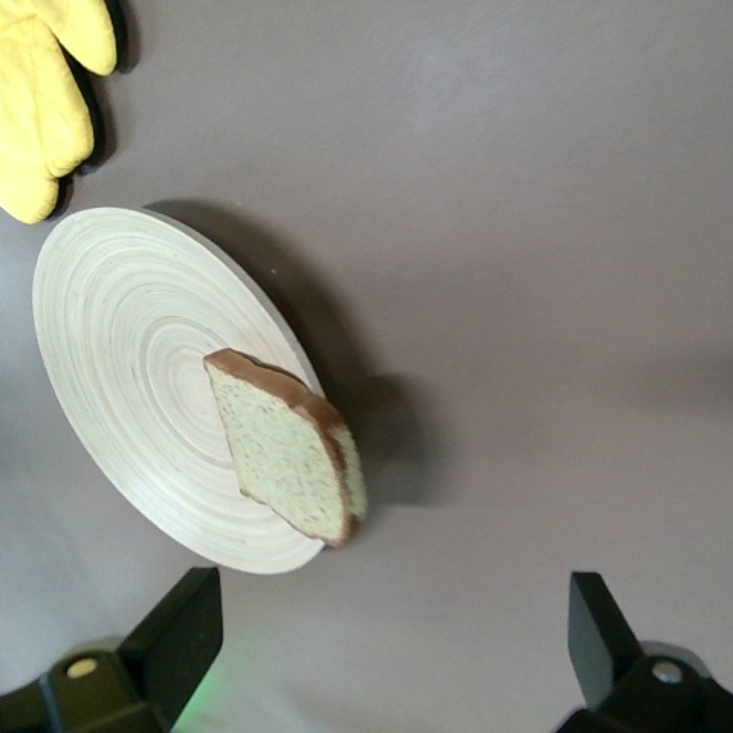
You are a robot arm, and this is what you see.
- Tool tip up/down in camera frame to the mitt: up
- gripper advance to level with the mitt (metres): 0.267
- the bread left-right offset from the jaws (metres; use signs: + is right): -0.077
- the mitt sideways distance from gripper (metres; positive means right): -0.276
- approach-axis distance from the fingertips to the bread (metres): 0.196
